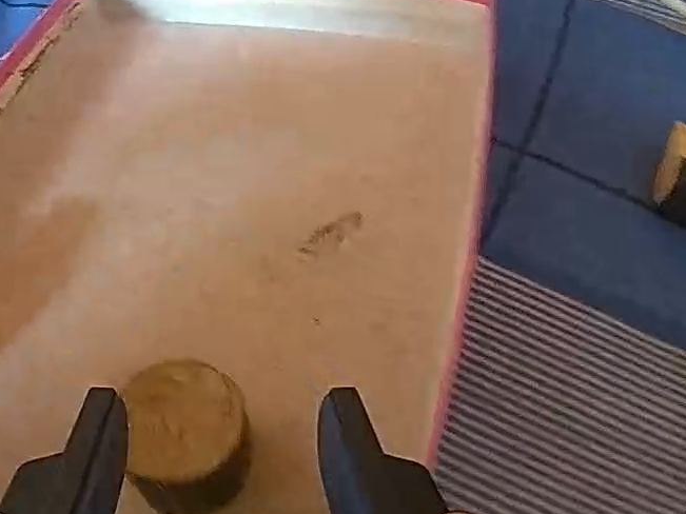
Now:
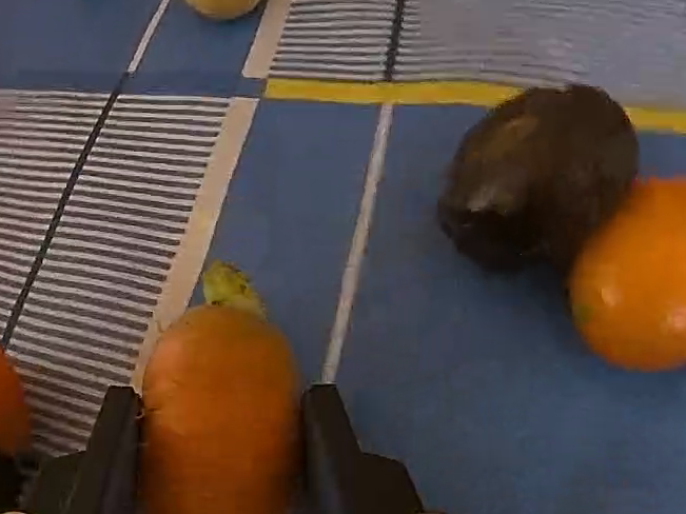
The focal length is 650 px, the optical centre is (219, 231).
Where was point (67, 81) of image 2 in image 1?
[670, 332]
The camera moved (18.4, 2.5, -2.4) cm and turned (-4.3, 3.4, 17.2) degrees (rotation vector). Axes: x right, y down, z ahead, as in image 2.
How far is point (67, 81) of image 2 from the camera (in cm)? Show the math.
In image 1: (670, 332)
Lens distortion: too large to triangulate
Depth ≈ 19.7 cm
